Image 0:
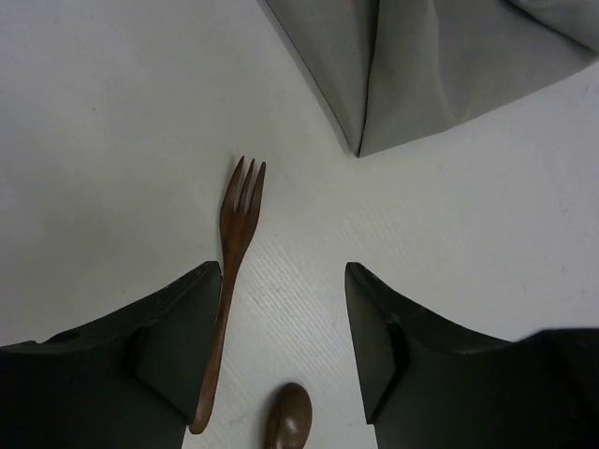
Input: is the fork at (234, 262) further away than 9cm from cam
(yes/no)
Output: yes
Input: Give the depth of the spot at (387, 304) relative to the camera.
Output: It's 10cm away.
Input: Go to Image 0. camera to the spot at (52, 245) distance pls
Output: Roughly 18cm from the viewpoint.
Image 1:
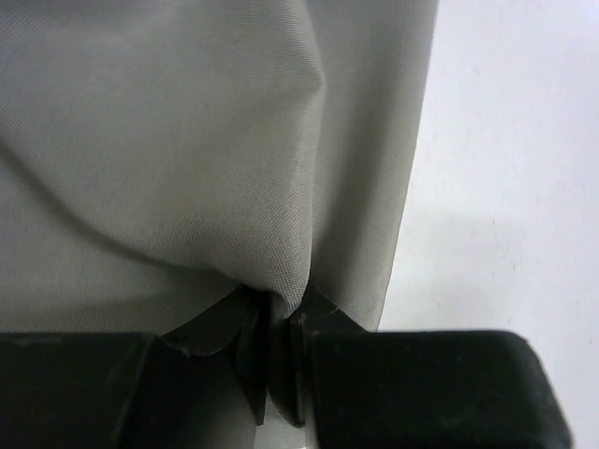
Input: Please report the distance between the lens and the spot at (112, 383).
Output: I'd estimate 3cm.
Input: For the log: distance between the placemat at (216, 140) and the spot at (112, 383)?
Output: My estimate is 13cm.
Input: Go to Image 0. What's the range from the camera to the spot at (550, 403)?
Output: Roughly 4cm.
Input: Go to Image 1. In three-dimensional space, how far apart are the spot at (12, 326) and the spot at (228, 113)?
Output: approx 11cm
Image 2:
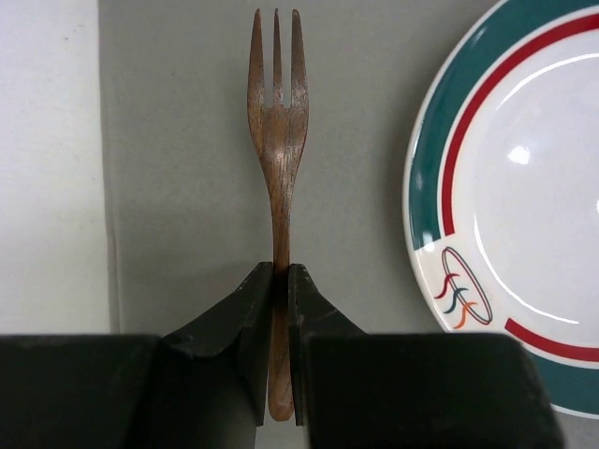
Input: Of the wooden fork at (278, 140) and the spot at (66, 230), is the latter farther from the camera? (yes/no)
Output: yes
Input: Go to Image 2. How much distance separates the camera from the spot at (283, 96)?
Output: The spot at (283, 96) sits about 16cm away.
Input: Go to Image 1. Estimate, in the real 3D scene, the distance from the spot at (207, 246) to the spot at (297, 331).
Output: Roughly 6cm.
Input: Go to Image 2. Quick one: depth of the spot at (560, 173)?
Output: Depth: 17cm.
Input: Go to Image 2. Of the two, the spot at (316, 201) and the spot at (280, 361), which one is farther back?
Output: The spot at (316, 201) lies farther out.
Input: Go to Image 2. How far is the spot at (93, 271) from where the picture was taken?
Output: About 18cm.
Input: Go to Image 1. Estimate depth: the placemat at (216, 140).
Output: Roughly 15cm.
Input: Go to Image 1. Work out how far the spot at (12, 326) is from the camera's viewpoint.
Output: It's roughly 12cm from the lens.
